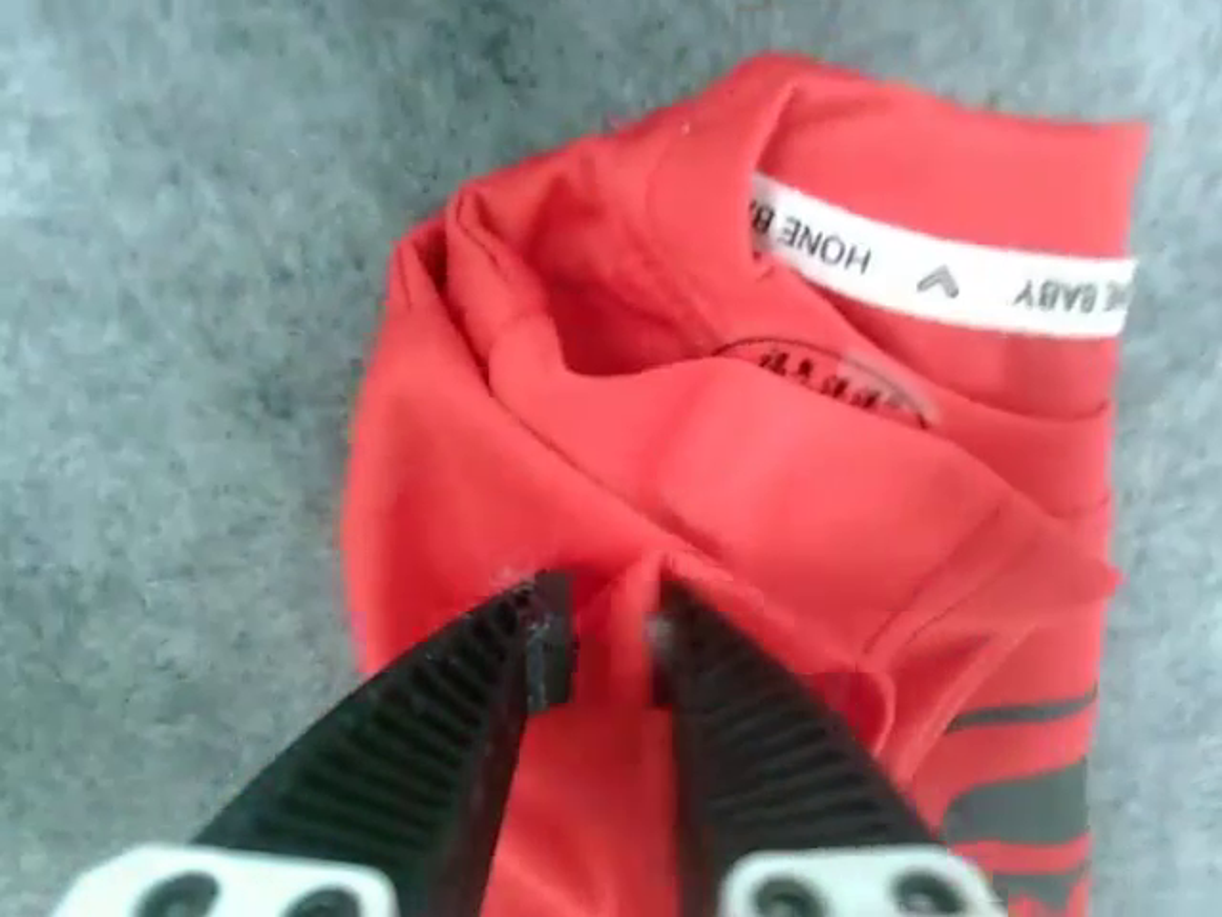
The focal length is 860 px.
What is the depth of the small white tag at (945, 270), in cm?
13.4
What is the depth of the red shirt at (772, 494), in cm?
14.1
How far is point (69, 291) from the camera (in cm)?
14.4
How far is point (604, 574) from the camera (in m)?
0.134
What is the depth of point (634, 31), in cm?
13.9
